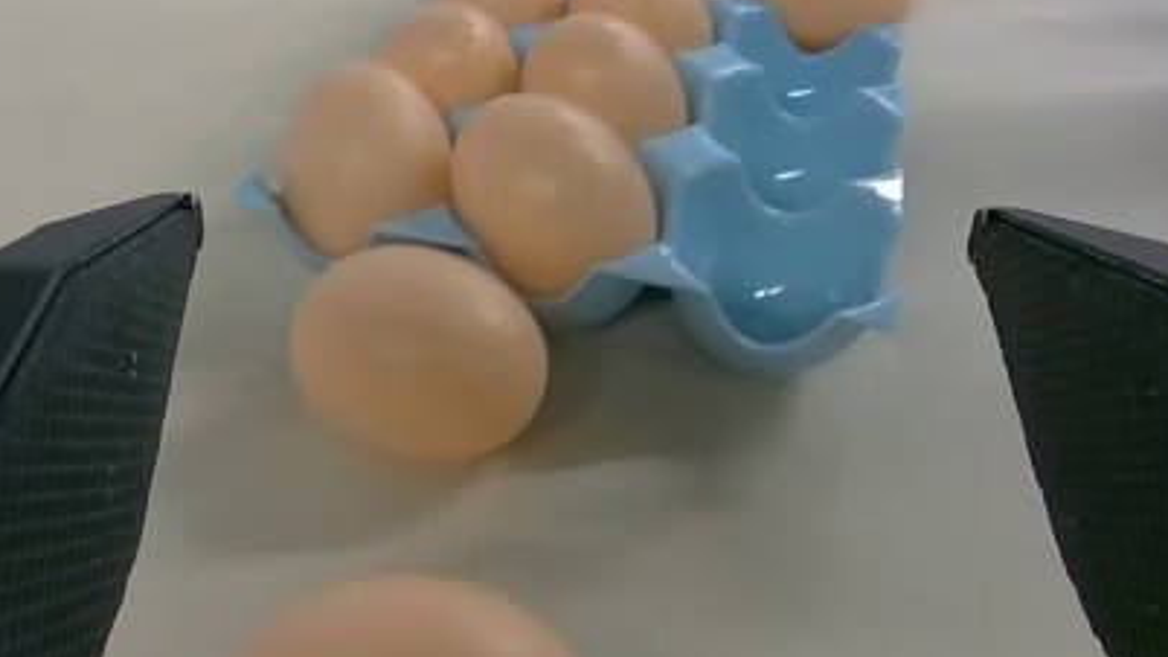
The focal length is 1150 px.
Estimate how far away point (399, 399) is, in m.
0.20
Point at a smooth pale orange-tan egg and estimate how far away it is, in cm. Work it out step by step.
Pixel: (550, 190)
Endpoints: (496, 100), (595, 268)
Size in pixels = sqrt((595 - 496)^2 + (268 - 100)^2) = 195 px
Actual size ≈ 4.2 cm
Depth = focal length * actual size / size in pixels = 1150 * 4.2 / 195 = 24.8 cm
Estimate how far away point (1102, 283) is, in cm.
8.2
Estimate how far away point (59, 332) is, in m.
0.07
